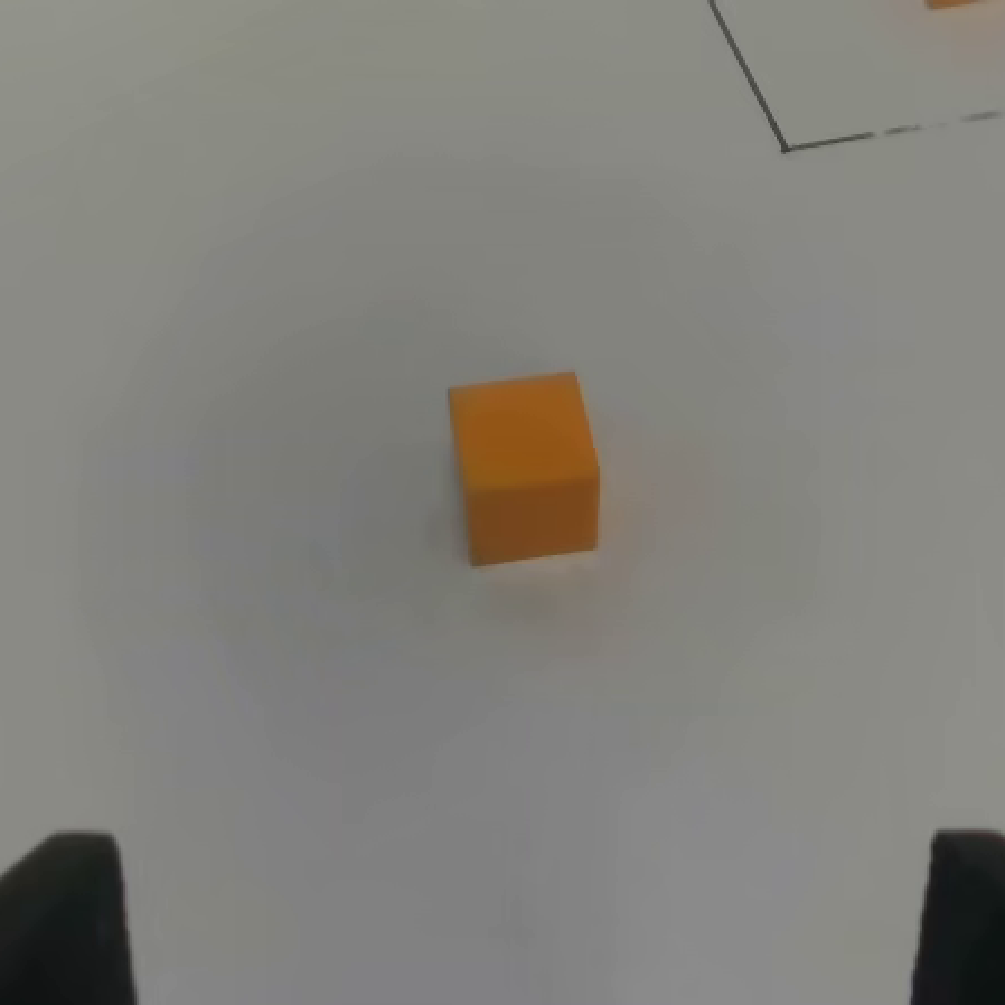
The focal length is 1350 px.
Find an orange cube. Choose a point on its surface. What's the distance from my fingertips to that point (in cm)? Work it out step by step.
Where the fingertips would meet: at (535, 876), depth ≈ 12.4 cm
Orange cube: at (524, 464), depth ≈ 37.4 cm
Ahead = object depth - fingertip depth = 37.4 - 12.4 = 25.0 cm
Right of the fingertips ≈ 0.4 cm
Down from the fingertips ≈ -5.3 cm
Distance = √(ahead² + right² + down²) = √(25.0² + 0.4² + (-5.3)²) = 25.6 cm
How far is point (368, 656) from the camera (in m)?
0.382
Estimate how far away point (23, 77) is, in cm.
54.6
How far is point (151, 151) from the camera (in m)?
0.518
